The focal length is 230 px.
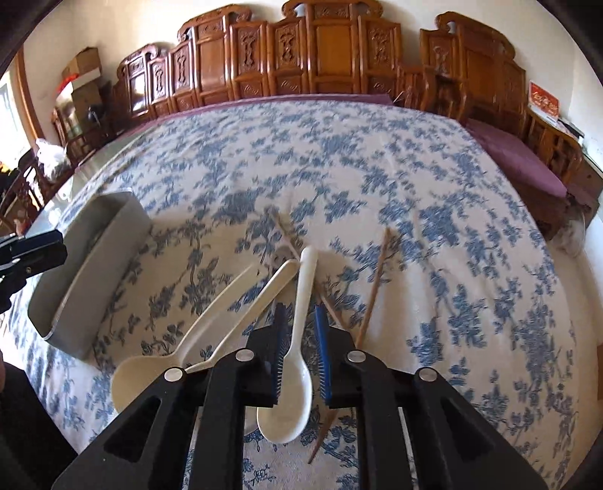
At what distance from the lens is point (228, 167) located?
1.062ft

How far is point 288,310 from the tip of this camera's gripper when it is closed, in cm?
4.9

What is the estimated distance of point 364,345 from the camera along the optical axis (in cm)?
15.4

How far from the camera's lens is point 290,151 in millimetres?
337

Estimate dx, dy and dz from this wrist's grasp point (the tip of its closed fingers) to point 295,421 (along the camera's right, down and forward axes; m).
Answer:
(-0.004, 0.062, -0.018)

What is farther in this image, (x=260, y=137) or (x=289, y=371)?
(x=260, y=137)

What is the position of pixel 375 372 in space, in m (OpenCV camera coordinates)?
(0.025, 0.039, 0.067)

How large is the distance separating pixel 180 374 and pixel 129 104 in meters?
2.118

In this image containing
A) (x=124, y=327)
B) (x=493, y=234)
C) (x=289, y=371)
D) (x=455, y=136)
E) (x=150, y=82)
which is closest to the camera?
(x=289, y=371)

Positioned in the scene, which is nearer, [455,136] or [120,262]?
[120,262]

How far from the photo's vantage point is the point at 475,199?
24.4cm

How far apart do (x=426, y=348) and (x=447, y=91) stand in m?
0.884

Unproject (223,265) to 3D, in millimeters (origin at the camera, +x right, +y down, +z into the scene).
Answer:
(-72, 10, 209)

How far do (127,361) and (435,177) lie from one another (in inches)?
16.05

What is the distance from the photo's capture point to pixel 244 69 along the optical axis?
972 millimetres

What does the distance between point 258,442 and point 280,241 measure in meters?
0.175

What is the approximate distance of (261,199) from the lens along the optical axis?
0.265m

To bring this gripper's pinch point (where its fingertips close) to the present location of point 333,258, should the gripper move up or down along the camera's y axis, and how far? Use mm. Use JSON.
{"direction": "up", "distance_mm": 33}

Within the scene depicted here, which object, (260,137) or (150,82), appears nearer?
(260,137)

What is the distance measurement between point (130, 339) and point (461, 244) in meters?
0.341

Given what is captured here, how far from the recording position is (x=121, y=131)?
4.044 ft

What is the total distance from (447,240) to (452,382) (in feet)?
0.465

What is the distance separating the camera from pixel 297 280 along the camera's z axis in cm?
19.2

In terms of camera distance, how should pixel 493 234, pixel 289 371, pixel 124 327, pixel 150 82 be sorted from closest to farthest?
pixel 289 371 < pixel 124 327 < pixel 493 234 < pixel 150 82

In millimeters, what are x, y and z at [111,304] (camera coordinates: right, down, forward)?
(-207, 55, 188)

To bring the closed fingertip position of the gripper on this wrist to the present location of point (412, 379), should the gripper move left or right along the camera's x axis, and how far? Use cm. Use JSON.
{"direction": "right", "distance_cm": 3.8}

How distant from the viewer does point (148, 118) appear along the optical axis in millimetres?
1235
